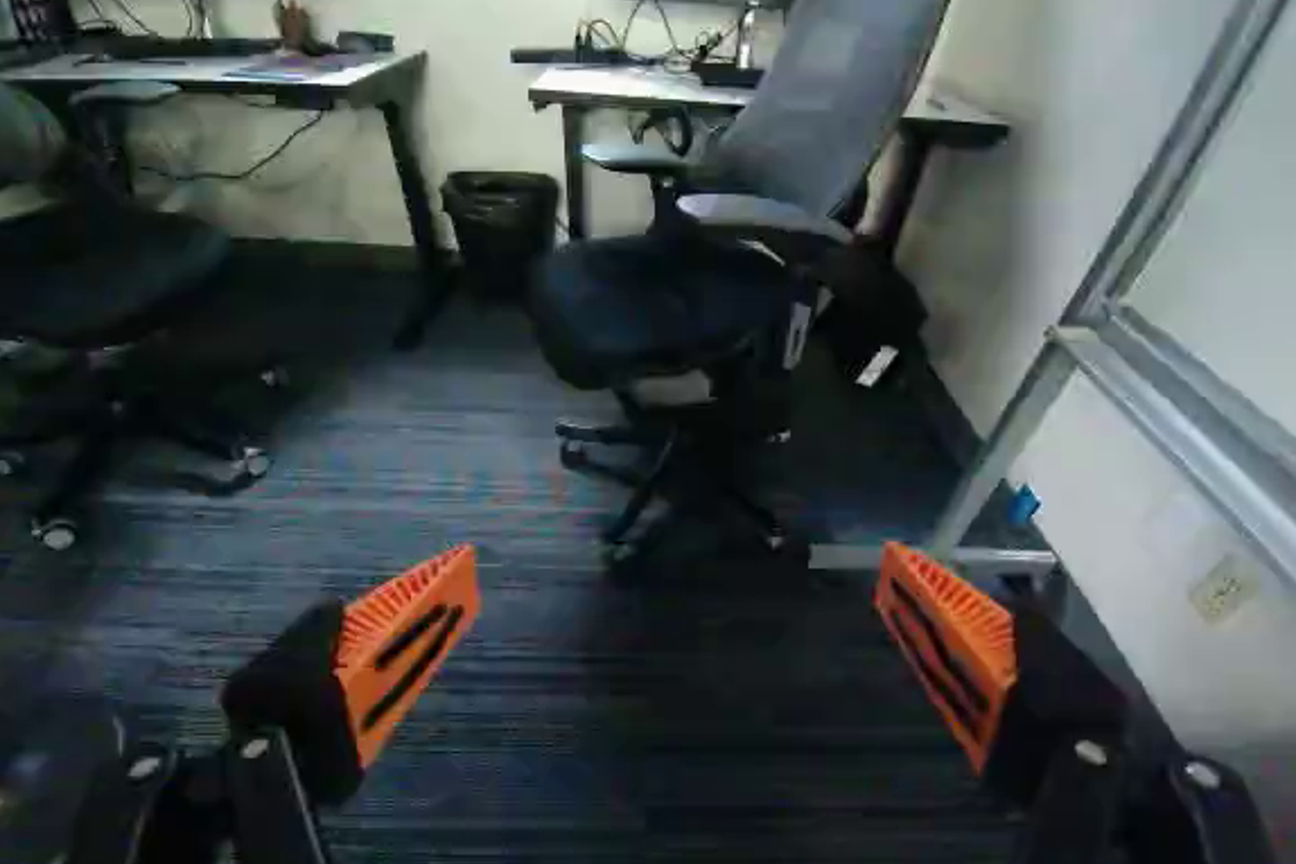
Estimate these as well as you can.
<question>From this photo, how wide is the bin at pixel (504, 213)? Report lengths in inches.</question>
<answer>Approx. 12.9 inches</answer>
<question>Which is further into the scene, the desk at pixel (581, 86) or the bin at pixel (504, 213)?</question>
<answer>The bin</answer>
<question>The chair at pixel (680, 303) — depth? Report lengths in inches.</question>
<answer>Approx. 39.0 inches</answer>
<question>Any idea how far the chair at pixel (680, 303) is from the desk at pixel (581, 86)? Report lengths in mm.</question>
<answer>Approx. 783 millimeters</answer>
